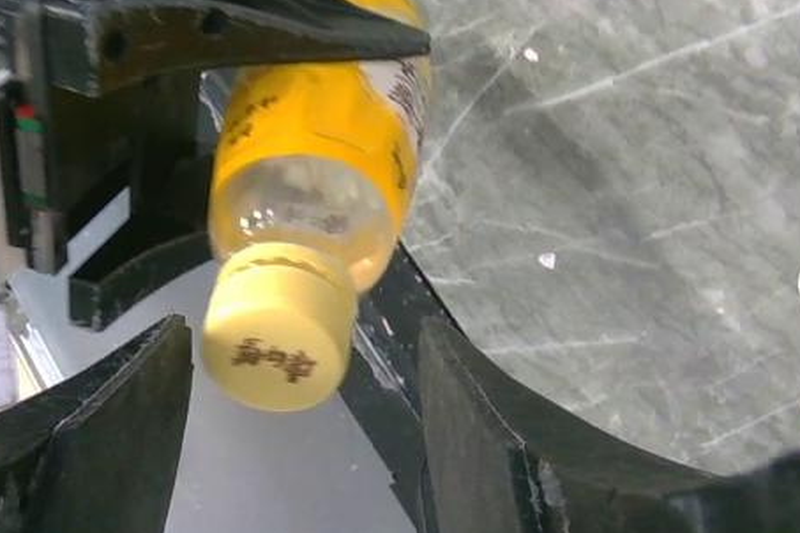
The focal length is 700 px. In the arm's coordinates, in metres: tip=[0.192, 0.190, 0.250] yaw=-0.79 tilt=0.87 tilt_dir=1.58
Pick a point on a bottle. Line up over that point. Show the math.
Bottle: pixel (322, 138)
Going straight down, the gripper lands at: (304, 328)
Error right in the picture: about -0.020 m, ignoring height (the point only appears right of the landing spot because of the viewpoint)
Error up in the picture: about 0.035 m
Picture right, in the arm's axes = (cos(yaw), sin(yaw)) = (cos(-0.79), sin(-0.79)) = (0.704, -0.710)
Picture up, in the arm's axes = (-sin(yaw), cos(yaw)) = (0.710, 0.704)
Move = error right * picture right + error up * picture up = -0.020 * (0.704, -0.710) + 0.035 * (0.710, 0.704) = (0.011, 0.039) m
New position = tip + move = (0.192, 0.190) + (0.011, 0.039) = (0.203, 0.229) m
Distance to move = sqrt(0.011^2 + 0.039^2) = 0.041 m
Lined up to begin with (within 0.02 m)? 0.041 >= 0.02, so no
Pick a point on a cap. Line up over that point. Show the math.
Cap: pixel (283, 302)
Going straight down, the gripper lands at: (304, 328)
Error right in the picture: about 0.008 m, ignoring height (the point only appears left of the landing spot because of the viewpoint)
Error up in the picture: about 0.013 m
Picture right, in the arm's axes = (cos(yaw), sin(yaw)) = (cos(-0.79), sin(-0.79)) = (0.704, -0.710)
Picture up, in the arm's axes = (-sin(yaw), cos(yaw)) = (0.710, 0.704)
Move = error right * picture right + error up * picture up = 0.008 * (0.704, -0.710) + 0.013 * (0.710, 0.704) = (0.015, 0.003) m
New position = tip + move = (0.192, 0.190) + (0.015, 0.003) = (0.207, 0.193) m
Distance to move = sqrt(0.015^2 + 0.003^2) = 0.015 m
Lined up to begin with (within 0.02 m)? 0.015 < 0.02, so yes
